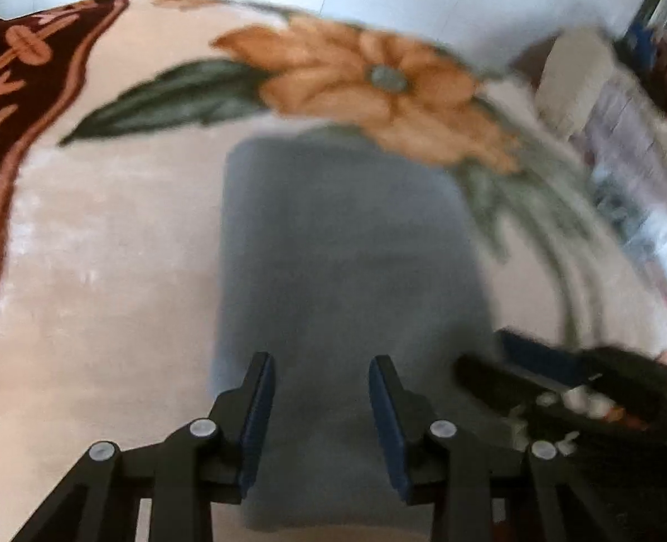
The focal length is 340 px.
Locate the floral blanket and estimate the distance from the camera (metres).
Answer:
(110, 285), 0.159 metres

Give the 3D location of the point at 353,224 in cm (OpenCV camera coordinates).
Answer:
(1.0, -2.2, 16.7)

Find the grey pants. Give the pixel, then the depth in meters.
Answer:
[344,285], 0.153 meters

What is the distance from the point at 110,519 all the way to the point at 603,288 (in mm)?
451

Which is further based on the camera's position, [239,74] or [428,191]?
[239,74]

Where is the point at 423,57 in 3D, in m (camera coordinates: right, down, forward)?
(0.169, -0.394, 0.530)

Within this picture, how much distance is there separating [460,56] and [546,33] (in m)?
0.490

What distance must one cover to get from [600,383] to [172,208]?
268 millimetres

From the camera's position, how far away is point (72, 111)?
0.781 feet

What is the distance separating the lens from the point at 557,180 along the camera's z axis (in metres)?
0.436

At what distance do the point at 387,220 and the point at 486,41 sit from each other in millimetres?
937

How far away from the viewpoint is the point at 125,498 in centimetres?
5.4

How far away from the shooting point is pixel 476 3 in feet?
2.056

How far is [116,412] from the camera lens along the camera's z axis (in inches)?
4.96

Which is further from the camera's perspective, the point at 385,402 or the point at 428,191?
the point at 428,191

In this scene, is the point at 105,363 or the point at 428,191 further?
the point at 428,191

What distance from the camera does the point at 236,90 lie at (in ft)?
1.090

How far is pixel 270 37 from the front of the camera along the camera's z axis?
420 millimetres

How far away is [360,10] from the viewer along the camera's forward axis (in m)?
0.621
